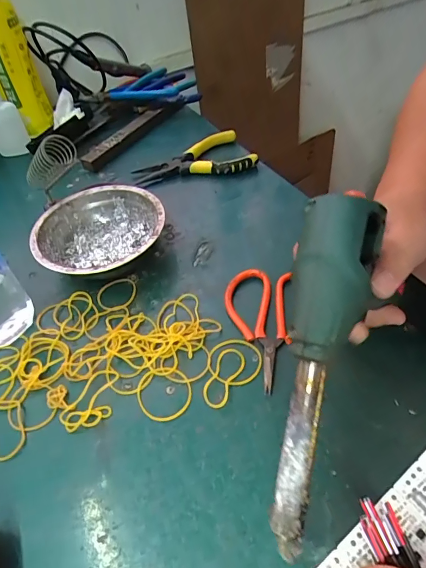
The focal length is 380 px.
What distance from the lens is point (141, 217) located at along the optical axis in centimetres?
40.6

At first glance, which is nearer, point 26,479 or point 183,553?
point 183,553

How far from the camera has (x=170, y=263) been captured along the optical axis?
388 mm

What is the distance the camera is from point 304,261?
0.660 ft

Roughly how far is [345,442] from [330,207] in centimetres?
15.9

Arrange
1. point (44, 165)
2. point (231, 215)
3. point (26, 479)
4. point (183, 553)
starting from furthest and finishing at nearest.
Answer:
point (231, 215), point (44, 165), point (26, 479), point (183, 553)

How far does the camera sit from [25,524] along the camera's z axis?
242mm

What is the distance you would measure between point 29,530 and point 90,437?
0.062 metres

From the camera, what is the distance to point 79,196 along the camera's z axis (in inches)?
15.89

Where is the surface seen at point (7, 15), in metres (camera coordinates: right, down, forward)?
(-0.226, -0.295, 0.422)

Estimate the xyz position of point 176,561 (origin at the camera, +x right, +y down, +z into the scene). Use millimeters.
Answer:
(-21, 161, 223)

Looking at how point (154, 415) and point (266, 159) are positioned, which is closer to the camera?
point (154, 415)

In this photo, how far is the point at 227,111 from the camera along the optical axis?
0.738m

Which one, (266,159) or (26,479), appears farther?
(266,159)

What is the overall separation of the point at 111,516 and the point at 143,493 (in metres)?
0.023

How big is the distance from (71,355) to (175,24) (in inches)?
18.97

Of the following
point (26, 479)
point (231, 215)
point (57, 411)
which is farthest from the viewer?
point (231, 215)

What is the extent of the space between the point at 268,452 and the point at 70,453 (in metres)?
0.138

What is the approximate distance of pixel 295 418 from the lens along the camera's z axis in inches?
7.59

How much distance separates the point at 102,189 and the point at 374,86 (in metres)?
0.827

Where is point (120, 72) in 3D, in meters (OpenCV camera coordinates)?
(-0.123, -0.282, 0.511)

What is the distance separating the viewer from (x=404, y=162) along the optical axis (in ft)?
0.995

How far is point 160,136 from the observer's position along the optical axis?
53.3cm
